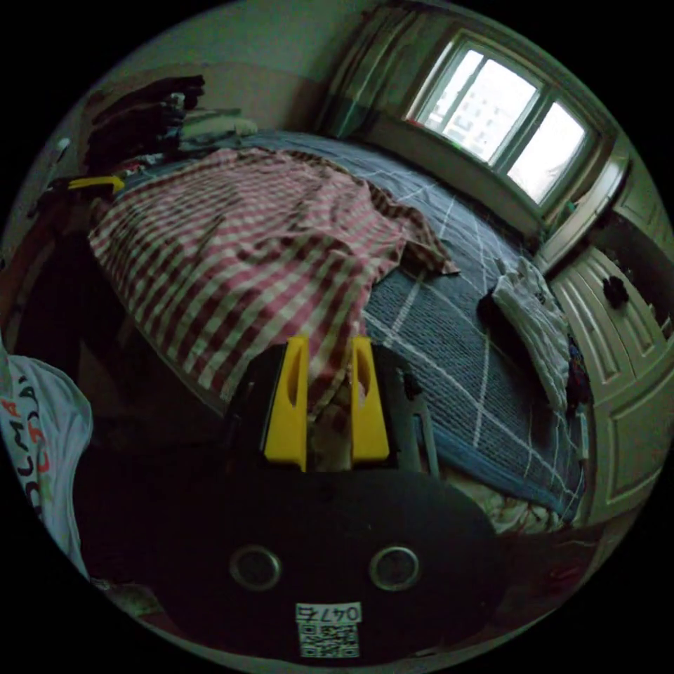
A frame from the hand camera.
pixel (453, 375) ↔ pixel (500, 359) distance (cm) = 23
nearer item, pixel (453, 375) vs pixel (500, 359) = pixel (453, 375)
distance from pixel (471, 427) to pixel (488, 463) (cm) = 9
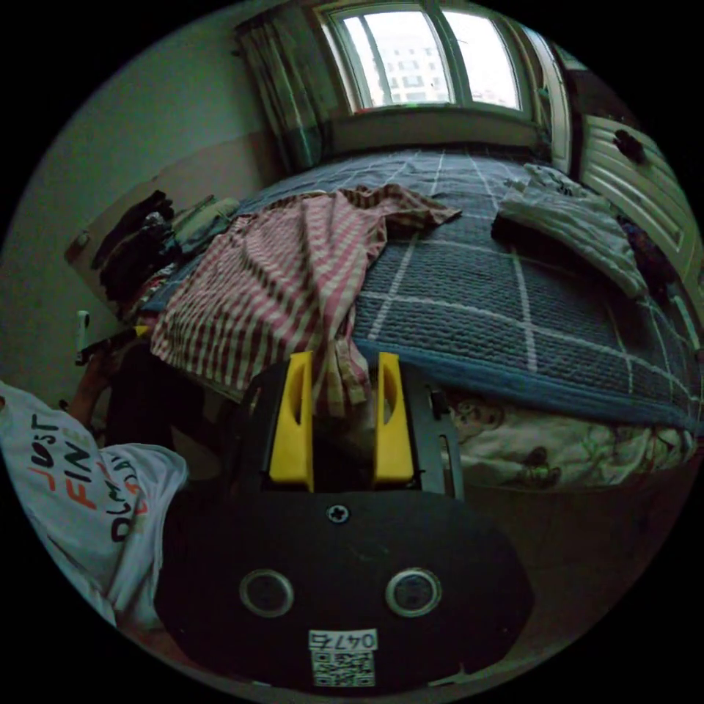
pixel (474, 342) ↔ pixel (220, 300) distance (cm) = 53
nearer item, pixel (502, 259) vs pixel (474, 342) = pixel (474, 342)
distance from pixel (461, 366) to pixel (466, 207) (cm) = 61
